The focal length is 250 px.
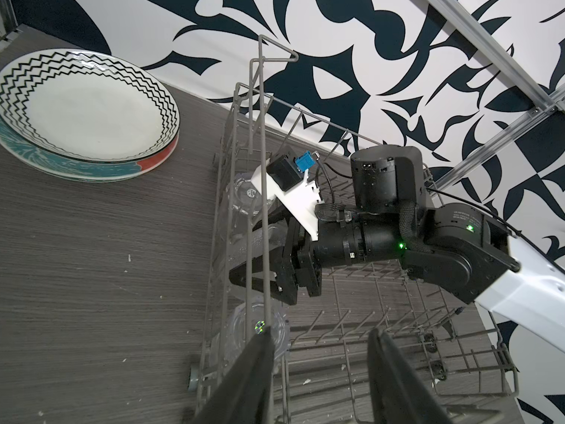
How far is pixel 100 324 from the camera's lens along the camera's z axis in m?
0.332

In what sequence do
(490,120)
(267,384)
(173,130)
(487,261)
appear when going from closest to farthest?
(267,384) → (487,261) → (173,130) → (490,120)

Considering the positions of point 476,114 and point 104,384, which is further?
point 476,114

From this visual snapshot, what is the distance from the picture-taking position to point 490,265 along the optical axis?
196 mm

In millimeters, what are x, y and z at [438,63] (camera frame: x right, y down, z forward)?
(392, -348, 568)

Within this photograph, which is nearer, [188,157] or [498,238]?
[498,238]

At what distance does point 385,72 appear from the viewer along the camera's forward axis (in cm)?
58.5

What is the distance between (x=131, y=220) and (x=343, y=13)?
20.92 inches

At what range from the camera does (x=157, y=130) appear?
46.1 cm

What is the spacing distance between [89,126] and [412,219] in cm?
48.0

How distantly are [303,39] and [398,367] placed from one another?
604mm

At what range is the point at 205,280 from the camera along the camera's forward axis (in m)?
0.405

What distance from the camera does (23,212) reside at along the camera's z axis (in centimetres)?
35.9

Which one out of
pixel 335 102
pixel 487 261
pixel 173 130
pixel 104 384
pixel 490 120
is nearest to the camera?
pixel 487 261

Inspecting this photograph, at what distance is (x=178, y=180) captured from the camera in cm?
47.0

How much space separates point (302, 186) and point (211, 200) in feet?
0.863

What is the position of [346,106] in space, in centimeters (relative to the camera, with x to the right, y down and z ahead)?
(17.7, -26.8, 65.3)

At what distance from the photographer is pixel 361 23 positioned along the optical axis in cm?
50.5

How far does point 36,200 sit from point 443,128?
0.925 metres

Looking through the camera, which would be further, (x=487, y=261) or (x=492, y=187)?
(x=492, y=187)

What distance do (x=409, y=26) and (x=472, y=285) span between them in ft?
1.793

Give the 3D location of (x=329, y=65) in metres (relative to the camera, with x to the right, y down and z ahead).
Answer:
(0.113, -0.325, 0.571)

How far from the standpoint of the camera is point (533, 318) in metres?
0.198
